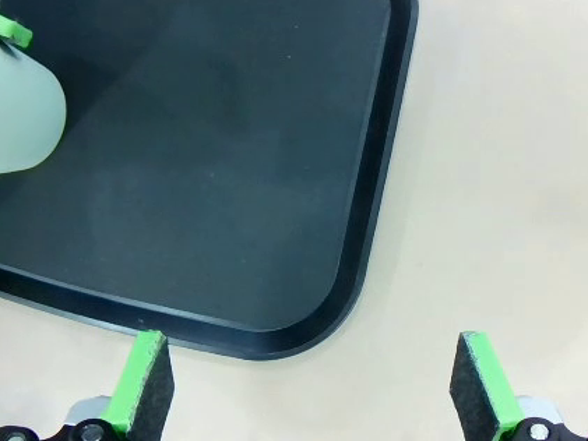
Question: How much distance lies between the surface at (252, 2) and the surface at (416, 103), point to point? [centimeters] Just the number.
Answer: 11.6

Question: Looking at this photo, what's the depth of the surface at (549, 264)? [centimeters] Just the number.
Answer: 30.5

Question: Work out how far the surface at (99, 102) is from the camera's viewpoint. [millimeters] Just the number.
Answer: 281

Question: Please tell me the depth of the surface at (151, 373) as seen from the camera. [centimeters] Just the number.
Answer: 12.0

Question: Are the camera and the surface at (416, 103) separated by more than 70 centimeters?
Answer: nope

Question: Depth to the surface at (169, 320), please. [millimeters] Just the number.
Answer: 292

